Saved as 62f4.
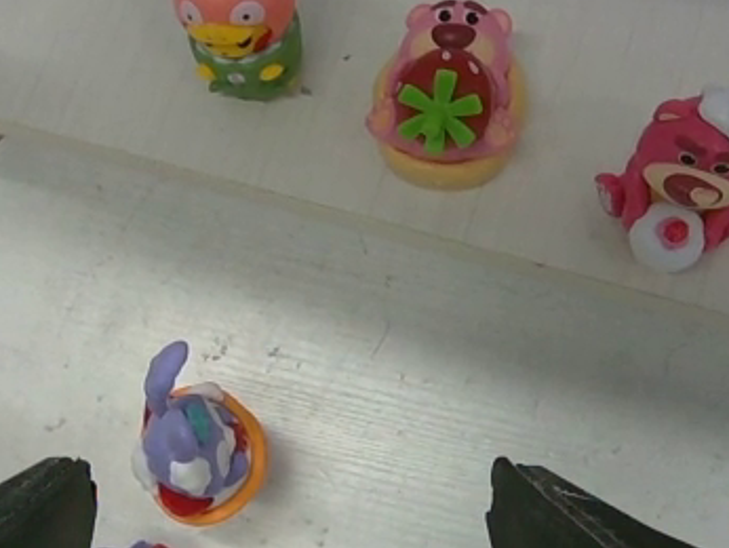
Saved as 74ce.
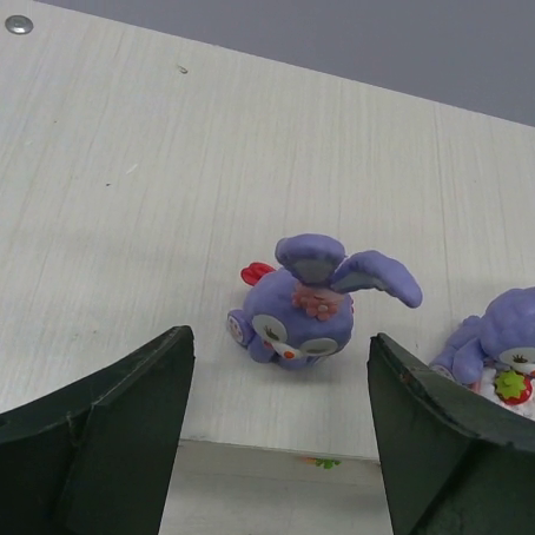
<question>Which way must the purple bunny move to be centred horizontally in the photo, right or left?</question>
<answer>left</answer>
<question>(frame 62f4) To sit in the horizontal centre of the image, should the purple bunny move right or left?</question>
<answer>right</answer>
